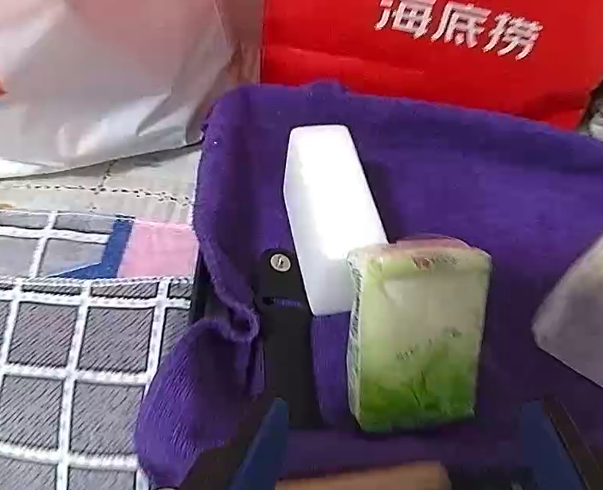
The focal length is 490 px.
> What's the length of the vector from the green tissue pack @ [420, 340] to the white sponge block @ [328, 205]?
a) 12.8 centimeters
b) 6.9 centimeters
b
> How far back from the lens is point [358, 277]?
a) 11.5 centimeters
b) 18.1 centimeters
b
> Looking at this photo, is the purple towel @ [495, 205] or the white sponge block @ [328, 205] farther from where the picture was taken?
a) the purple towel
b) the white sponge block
a
